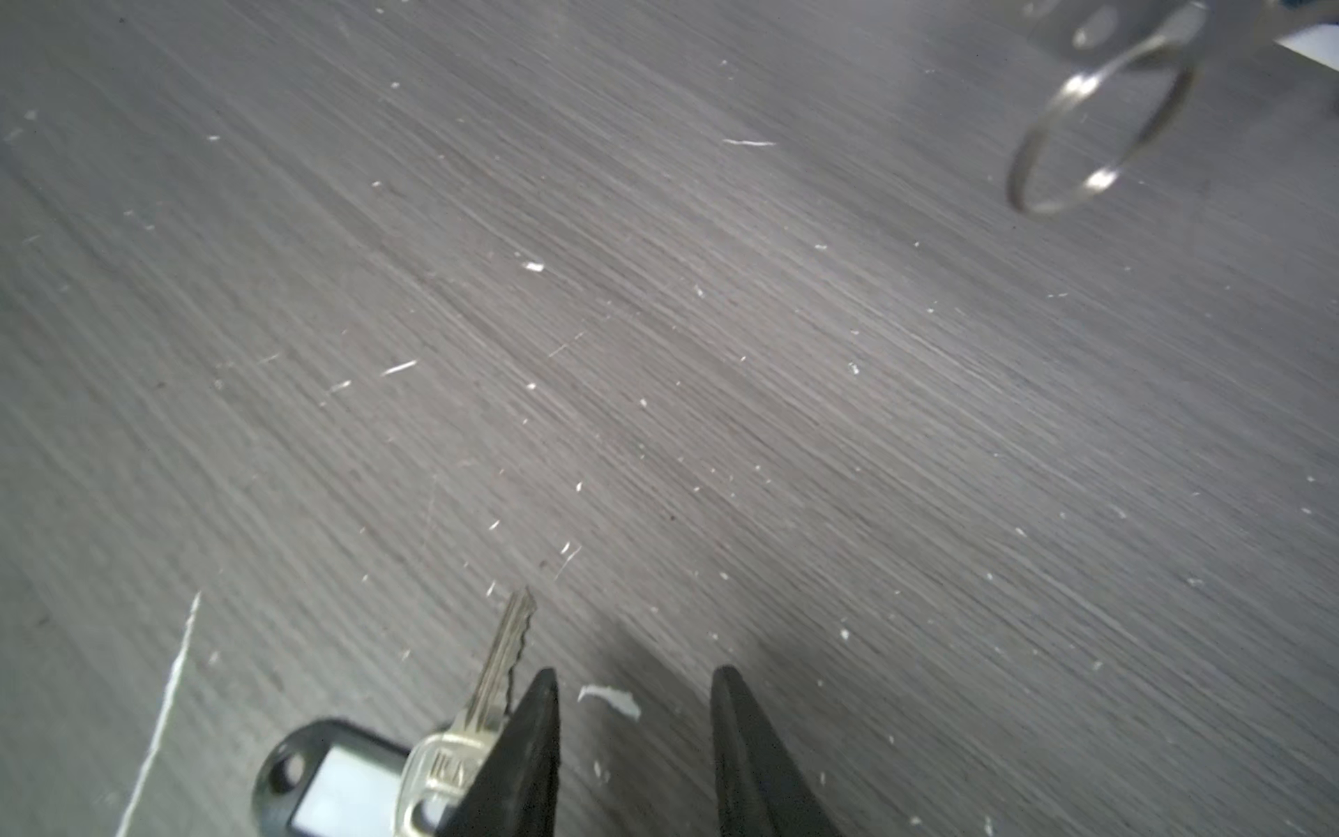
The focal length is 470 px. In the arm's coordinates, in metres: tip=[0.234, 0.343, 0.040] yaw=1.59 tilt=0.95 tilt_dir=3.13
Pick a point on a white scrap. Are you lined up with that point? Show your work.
White scrap: pixel (608, 699)
Going straight down, the gripper lands at: (643, 689)
Gap right in the picture ≈ -0.008 m
Gap up in the picture ≈ -0.002 m
Picture right, in the arm's axes = (cos(yaw), sin(yaw)) = (cos(1.59), sin(1.59)) = (-0.019, 1.000)
Picture up, in the arm's axes = (-sin(yaw), cos(yaw)) = (-1.000, -0.019)
Move = gap right × picture right + gap up × picture up = -0.008 × (-0.019, 1.000) + (-0.002) × (-1.000, -0.019) = (0.002, -0.008) m
Target = tip + move = (0.234, 0.343) + (0.002, -0.008) = (0.236, 0.335) m
Length of the move = √(0.002² + (-0.008)²) = 0.008 m
Lined up (within 0.02 m)? 0.008 < 0.02, so yes
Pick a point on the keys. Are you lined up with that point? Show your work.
Keys: pixel (493, 674)
Going straight down, the gripper lands at: (643, 689)
Gap right in the picture ≈ -0.037 m
Gap up in the picture ≈ 0.003 m
Picture right, in the arm's axes = (cos(yaw), sin(yaw)) = (cos(1.59), sin(1.59)) = (-0.019, 1.000)
Picture up, in the arm's axes = (-sin(yaw), cos(yaw)) = (-1.000, -0.019)
Move = gap right × picture right + gap up × picture up = -0.037 × (-0.019, 1.000) + 0.003 × (-1.000, -0.019) = (-0.002, -0.037) m
Target = tip + move = (0.234, 0.343) + (-0.002, -0.037) = (0.232, 0.306) m
Length of the move = √((-0.002)² + (-0.037)²) = 0.037 m
Lined up (within 0.02 m)? 0.037 ≥ 0.02, so no
